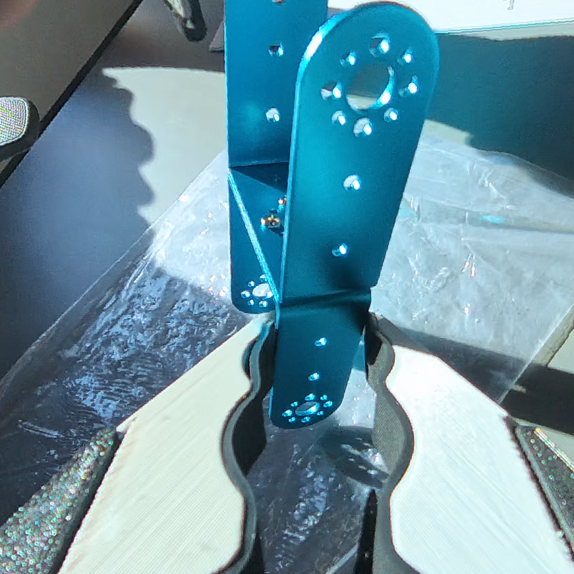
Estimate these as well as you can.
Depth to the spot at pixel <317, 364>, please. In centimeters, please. Around 13.9 centimeters
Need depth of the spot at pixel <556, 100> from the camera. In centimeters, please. Around 22.4 centimeters
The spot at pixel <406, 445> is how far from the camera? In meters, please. Around 0.086 meters
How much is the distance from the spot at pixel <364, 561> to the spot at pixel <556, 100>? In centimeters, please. Around 19.5 centimeters
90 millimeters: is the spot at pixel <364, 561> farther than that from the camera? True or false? True
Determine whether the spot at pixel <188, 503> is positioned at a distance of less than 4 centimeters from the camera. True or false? False
